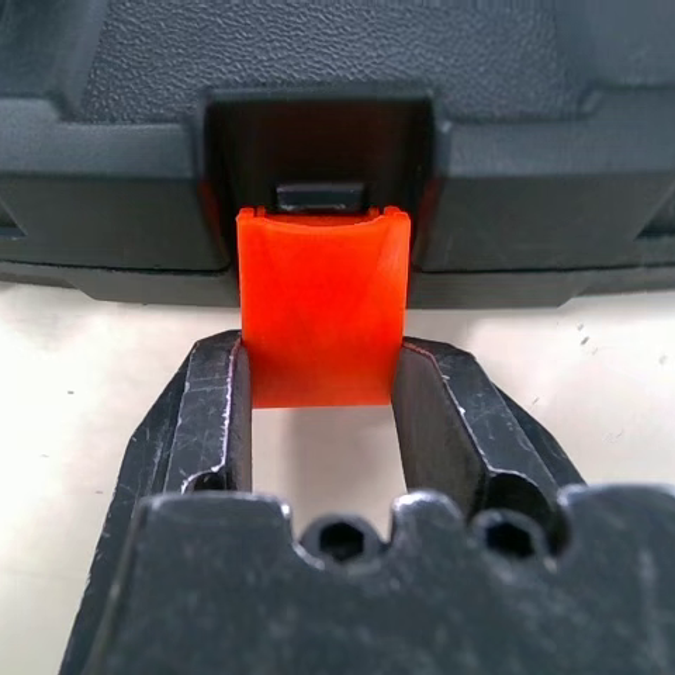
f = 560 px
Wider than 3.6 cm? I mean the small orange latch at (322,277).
nope
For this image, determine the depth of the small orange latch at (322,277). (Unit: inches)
3.4
